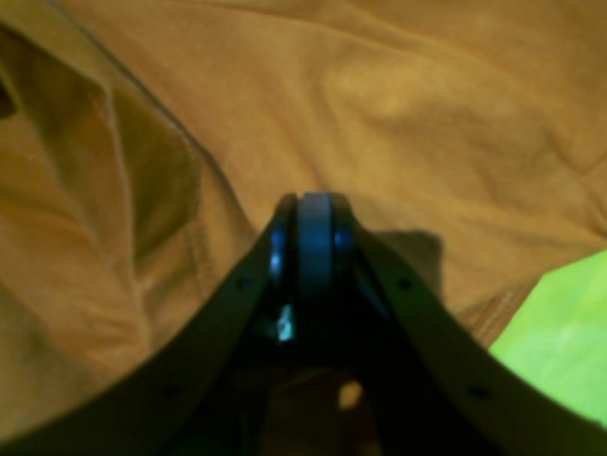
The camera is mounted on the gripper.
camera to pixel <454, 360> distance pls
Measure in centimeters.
6.2 cm.
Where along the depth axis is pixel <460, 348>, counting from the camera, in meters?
0.065 m.
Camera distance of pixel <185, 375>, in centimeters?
5.9 cm.
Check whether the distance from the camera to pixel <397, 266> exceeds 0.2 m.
No.
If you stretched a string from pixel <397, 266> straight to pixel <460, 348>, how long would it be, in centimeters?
2.7 cm.
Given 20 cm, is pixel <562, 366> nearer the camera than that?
Yes.
